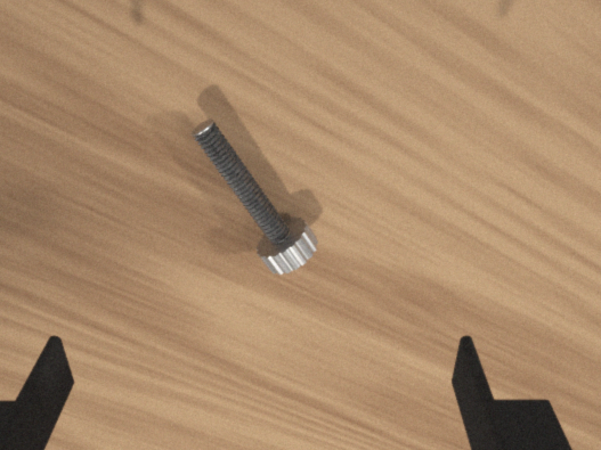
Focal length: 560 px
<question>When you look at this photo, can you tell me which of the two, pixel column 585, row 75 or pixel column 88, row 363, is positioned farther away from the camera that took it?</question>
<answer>Pixel column 88, row 363.</answer>
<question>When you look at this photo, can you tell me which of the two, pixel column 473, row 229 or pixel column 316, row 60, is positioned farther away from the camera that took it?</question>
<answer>Pixel column 473, row 229.</answer>
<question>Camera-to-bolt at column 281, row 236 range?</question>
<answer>23 centimeters.</answer>
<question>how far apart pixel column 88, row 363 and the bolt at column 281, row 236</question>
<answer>13 centimeters.</answer>
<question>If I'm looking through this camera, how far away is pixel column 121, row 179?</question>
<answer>23 centimeters.</answer>
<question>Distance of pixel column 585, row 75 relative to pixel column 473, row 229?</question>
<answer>7 centimeters.</answer>
